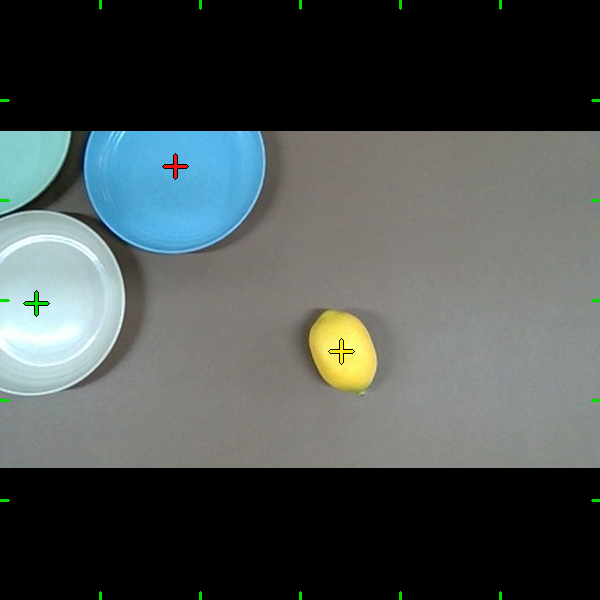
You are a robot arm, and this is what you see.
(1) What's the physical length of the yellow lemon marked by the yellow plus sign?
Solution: roughly 9.0 cm
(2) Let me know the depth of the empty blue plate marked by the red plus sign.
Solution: roughly 59.0 cm
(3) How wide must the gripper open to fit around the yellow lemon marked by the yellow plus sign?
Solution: roughly 6.1 cm
